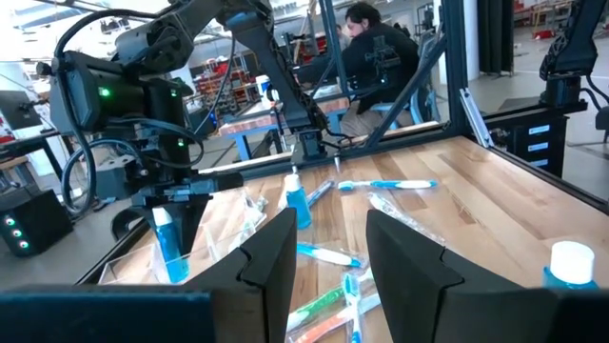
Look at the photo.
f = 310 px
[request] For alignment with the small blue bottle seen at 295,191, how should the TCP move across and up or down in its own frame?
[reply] 2.9 cm to the left, 13.4 cm down
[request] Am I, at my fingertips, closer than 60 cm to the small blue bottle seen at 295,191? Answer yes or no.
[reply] Yes
